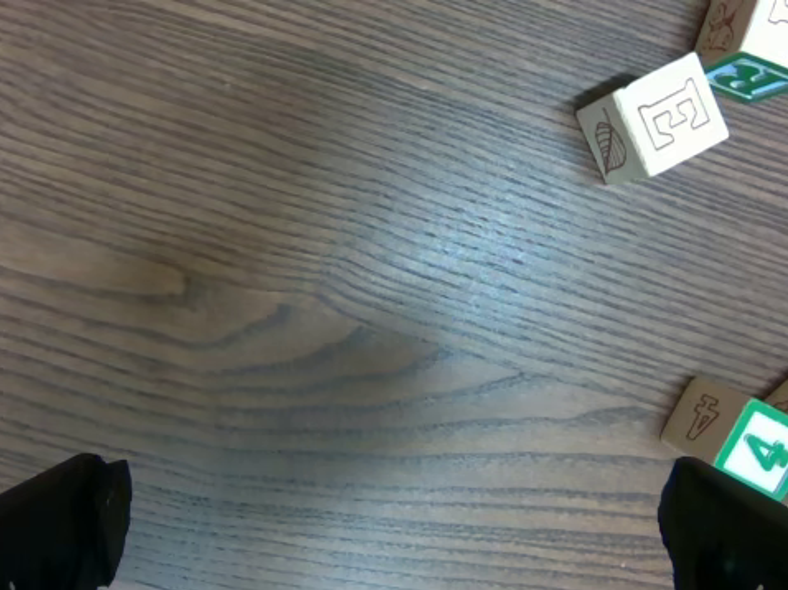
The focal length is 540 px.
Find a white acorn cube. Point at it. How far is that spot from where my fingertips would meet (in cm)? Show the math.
Where the fingertips would meet: pixel (369, 487), depth ≈ 9.5 cm
White acorn cube: pixel (653, 124), depth ≈ 17.2 cm
Forward = object depth - fingertip depth = 17.2 - 9.5 = 7.7 cm
Right of the fingertips ≈ 9.1 cm
Down from the fingertips ≈ -9.0 cm
Total distance = √(forward² + right² + down²) = √(7.7² + 9.1² + (-9.0)²) = 14.9 cm
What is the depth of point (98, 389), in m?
0.197
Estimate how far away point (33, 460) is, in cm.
19.8
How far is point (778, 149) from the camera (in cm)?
20.7
